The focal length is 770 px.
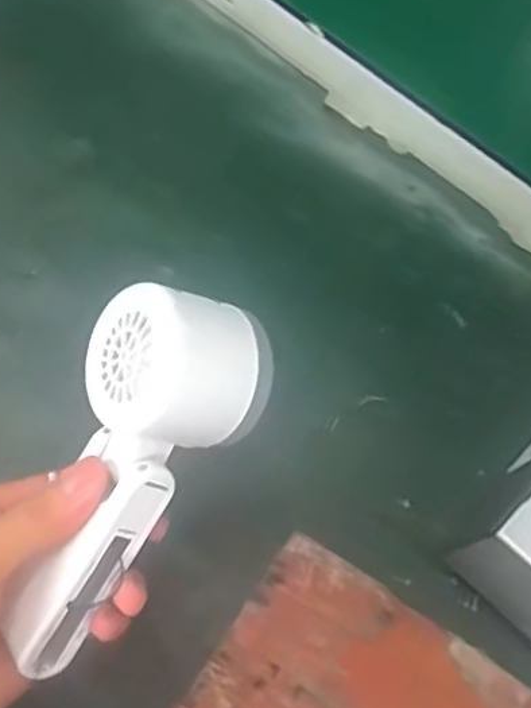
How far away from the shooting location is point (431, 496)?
16.97 inches

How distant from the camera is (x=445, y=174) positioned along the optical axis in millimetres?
505

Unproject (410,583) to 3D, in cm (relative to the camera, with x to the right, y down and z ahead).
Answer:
(7.5, 12.1, 41.0)

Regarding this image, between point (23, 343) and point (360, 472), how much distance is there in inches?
8.11

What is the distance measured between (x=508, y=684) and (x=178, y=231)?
30.1 centimetres

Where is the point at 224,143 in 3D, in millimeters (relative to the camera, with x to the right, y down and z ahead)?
(-27, -132, 496)

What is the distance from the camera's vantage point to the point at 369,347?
0.459 m

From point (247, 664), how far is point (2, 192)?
1.030 ft

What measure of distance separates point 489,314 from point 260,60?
0.732ft

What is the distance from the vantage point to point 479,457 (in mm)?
444

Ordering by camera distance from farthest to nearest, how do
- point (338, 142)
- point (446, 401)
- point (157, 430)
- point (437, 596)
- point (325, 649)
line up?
point (338, 142)
point (446, 401)
point (437, 596)
point (325, 649)
point (157, 430)

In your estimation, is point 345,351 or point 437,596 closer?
point 437,596

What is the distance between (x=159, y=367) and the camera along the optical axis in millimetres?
276

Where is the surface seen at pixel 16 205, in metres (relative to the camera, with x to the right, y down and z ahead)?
(-0.154, -0.091, 0.469)

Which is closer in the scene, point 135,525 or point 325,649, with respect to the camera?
point 135,525

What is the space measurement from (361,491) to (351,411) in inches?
1.79

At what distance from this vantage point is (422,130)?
522mm

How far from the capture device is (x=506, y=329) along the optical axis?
47.4 centimetres

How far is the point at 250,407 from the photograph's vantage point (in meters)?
0.294

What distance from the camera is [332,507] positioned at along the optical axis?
1.406 ft

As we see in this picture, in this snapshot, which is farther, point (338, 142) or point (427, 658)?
point (338, 142)

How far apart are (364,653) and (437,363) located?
0.582 feet

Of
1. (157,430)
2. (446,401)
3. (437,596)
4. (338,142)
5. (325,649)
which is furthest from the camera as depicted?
(338,142)
